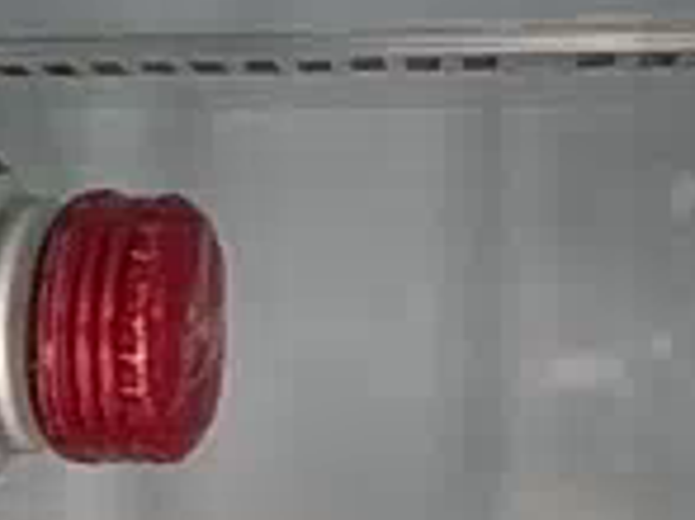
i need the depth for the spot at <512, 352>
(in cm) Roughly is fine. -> Approx. 28 cm
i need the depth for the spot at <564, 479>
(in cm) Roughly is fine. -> Approx. 28 cm
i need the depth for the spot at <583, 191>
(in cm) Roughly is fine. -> Approx. 29 cm
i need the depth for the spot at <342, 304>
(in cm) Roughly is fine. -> Approx. 29 cm
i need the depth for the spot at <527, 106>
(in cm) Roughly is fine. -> Approx. 29 cm
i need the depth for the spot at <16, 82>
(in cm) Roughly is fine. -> Approx. 29 cm
